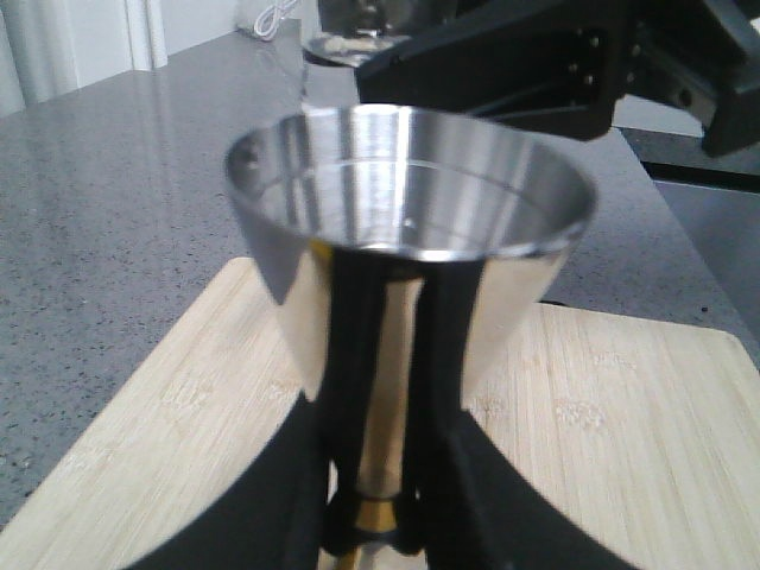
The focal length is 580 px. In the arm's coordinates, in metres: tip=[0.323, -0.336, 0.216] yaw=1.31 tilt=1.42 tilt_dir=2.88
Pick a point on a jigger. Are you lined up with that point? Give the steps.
Jigger: at (410, 236)
Going straight down, the gripper lands at: (378, 427)
Gap right in the image ~ 0.004 m
Gap up in the image ~ -0.002 m
Image right, in the arm's axes = (cos(yaw), sin(yaw)) = (cos(1.31), sin(1.31)) = (0.258, 0.966)
Image up, in the arm's axes = (-sin(yaw), cos(yaw)) = (-0.966, 0.258)
Move = gap right * image right + gap up * image up = 0.004 * (0.258, 0.966) + (-0.002) * (-0.966, 0.258) = (0.003, 0.003) m
Goal = tip + move = (0.323, -0.336) + (0.003, 0.003) = (0.326, -0.333) m
Distance to move = sqrt(0.003**2 + 0.003**2) = 0.004 m
Lined up (within 0.02 m)? 0.004 < 0.02, so yes
